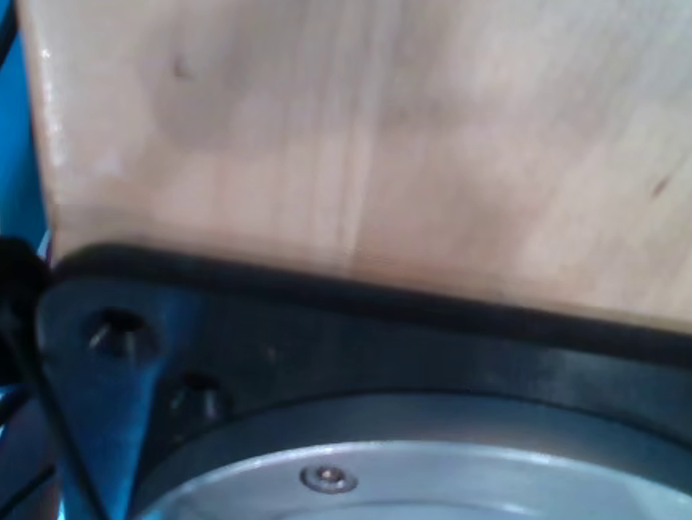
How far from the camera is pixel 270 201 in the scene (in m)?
0.13

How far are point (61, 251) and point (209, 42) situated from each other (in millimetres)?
45

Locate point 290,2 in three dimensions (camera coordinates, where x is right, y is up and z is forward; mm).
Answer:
(-6, 29, 107)

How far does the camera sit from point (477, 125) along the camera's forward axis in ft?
0.39

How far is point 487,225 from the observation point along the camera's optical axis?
0.424ft

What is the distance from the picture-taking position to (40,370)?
151 mm

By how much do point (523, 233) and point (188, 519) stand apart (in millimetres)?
71

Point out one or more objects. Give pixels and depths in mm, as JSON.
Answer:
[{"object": "black mounting plate", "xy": [421, 343], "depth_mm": 140}]

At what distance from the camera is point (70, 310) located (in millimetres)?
142

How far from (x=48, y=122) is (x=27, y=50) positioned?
11 mm

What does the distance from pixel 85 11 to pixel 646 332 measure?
3.45 inches

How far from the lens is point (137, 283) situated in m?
0.14

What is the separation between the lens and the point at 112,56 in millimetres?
115

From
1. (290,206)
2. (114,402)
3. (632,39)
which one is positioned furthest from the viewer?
(114,402)

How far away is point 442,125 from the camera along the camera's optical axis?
0.12 m

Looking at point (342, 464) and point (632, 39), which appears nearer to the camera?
point (632, 39)

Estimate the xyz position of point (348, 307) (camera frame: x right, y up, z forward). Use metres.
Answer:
(0.000, -0.007, 0.138)

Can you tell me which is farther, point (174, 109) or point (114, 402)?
point (114, 402)
